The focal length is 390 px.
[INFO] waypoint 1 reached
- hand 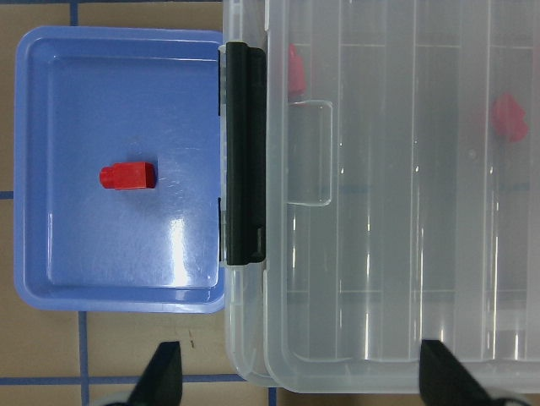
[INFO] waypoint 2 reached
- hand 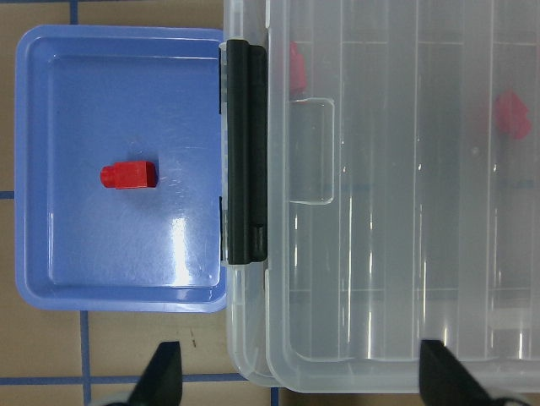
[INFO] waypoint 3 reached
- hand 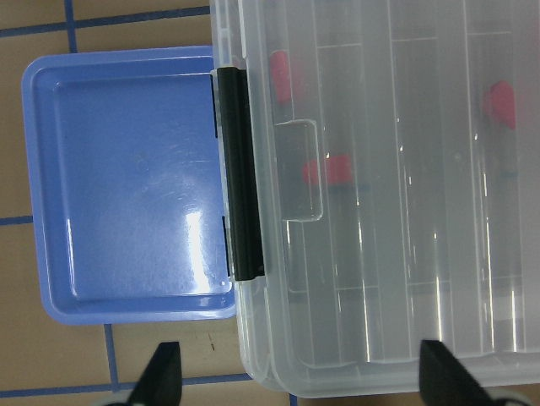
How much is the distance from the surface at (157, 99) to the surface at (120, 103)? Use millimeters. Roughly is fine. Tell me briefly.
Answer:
Somewhere around 48 millimeters.
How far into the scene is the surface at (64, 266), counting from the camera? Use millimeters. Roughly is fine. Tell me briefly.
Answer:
Looks like 511 millimeters.
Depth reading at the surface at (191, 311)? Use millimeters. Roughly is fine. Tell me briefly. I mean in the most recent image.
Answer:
Around 494 millimeters.
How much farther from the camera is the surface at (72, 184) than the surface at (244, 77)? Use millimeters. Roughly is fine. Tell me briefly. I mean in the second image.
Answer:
175 millimeters farther.
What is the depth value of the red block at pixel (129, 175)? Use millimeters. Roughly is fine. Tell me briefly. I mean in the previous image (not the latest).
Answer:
It's about 456 millimeters away.
